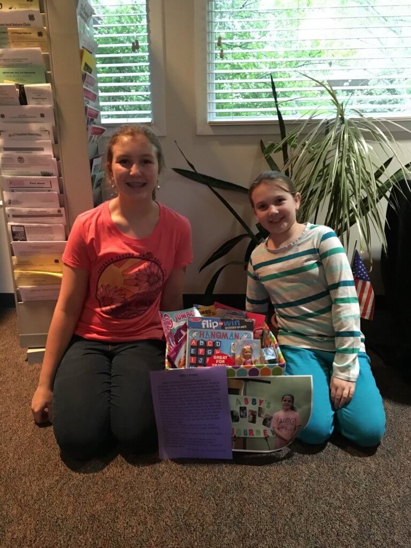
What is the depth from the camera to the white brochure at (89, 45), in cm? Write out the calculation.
Edges: (78, 39), (97, 48)
Actual size parallel to the image plane ≈ 7.2 cm
Size in pixels = √((97 - 78)² + (48 - 39)²) = 21 px
Focal length ≈ 380 px
Distance = focal length × actual size / size in pixels = 380 × 7.2 / 21 = 130.3 cm
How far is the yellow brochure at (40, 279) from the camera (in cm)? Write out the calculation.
Edges: (14, 278), (61, 278)
Actual size parallel to the image plane ≈ 17.7 cm
Size in pixels = 61 - 14 = 47 px
Distance = focal length × actual size / size in pixels = 380 × 17.7 / 47 = 143.1 cm
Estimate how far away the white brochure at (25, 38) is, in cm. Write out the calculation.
Edges: (8, 39), (48, 39)
Actual size parallel to the image plane ≈ 12.7 cm
Size in pixels = 48 - 8 = 40 px
Distance = focal length × actual size / size in pixels = 380 × 12.7 / 40 = 120.7 cm
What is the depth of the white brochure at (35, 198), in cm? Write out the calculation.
Edges: (3, 199), (59, 199)
Actual size parallel to the image plane ≈ 20.0 cm
Size in pixels = 59 - 3 = 56 px
Distance = focal length × actual size / size in pixels = 380 × 20.0 / 56 = 135.7 cm
